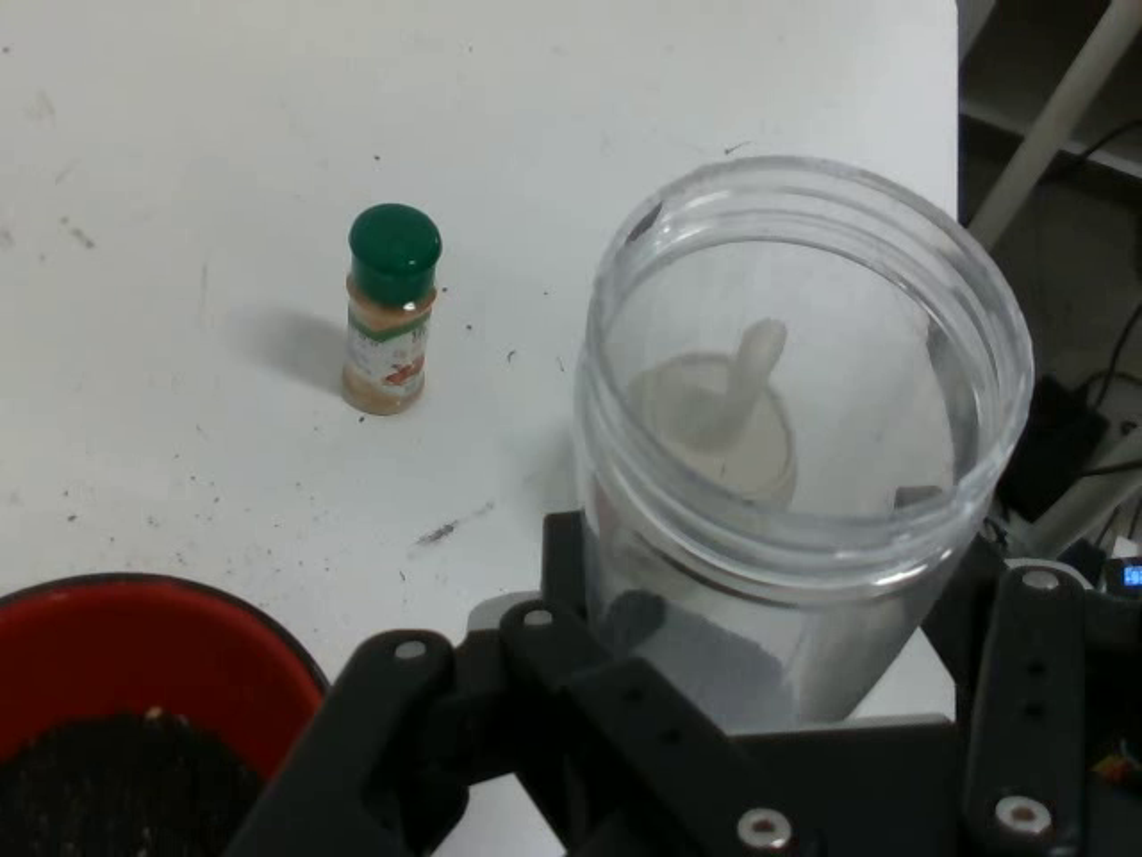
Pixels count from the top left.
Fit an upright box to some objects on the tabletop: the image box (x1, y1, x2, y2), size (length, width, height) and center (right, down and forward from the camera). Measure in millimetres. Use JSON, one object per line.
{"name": "spice bottle", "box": [343, 204, 443, 414], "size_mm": [34, 34, 101], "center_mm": [-79, -45, 464]}

